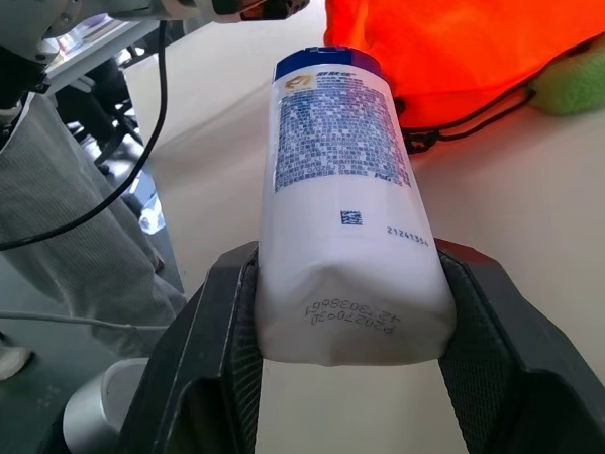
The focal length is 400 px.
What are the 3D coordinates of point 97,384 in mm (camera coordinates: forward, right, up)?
(331, -172, -133)

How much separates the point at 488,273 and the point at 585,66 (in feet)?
0.575

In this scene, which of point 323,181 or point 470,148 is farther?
point 470,148

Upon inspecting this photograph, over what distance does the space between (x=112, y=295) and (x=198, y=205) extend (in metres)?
0.625

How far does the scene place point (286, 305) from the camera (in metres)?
0.073

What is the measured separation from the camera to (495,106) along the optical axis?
0.206 metres

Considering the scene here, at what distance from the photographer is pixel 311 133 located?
101 mm

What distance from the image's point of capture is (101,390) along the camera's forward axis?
325 mm

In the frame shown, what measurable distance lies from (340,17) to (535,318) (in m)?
0.169

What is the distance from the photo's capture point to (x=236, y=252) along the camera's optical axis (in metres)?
0.091

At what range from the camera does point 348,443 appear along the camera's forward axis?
4.65 inches

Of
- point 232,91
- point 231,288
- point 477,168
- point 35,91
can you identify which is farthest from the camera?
point 232,91

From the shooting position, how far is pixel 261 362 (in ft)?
0.262

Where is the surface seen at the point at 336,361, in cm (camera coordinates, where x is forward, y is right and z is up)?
(8.0, 0.7, -2.7)

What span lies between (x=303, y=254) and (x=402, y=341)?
1.01 inches

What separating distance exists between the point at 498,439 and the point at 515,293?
0.078 feet

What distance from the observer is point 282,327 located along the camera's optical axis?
0.075 meters

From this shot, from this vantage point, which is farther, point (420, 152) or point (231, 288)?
point (420, 152)

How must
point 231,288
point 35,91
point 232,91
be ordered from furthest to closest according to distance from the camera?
point 232,91 > point 35,91 > point 231,288

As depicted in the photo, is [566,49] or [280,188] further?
[566,49]

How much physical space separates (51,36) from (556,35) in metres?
0.286

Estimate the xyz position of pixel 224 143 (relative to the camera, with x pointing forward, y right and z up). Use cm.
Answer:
(31.0, -6.0, 6.5)

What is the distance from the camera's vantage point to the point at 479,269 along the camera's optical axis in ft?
0.240
